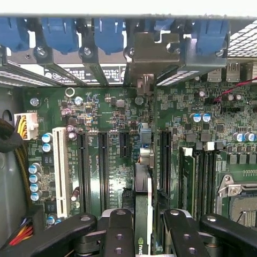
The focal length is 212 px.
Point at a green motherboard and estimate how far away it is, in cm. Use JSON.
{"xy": [107, 106], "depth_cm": 20.6}
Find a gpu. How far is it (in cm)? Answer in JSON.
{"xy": [143, 184], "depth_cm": 12.9}
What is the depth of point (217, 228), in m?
0.09
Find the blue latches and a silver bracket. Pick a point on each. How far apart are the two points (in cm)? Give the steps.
Blue latches: at (60, 32), depth ≈ 7.9 cm
Silver bracket: at (151, 53), depth ≈ 9.1 cm
Difference across the image ≈ 3.6 cm
Depth difference = 9.1 - 7.9 = 1.2 cm
Straight-line distance = sqrt(difference across the image^2 + depth difference^2) = sqrt(3.6^2 + 1.2^2) = 3.8 cm
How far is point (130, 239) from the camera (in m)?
0.08
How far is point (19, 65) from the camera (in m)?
0.10
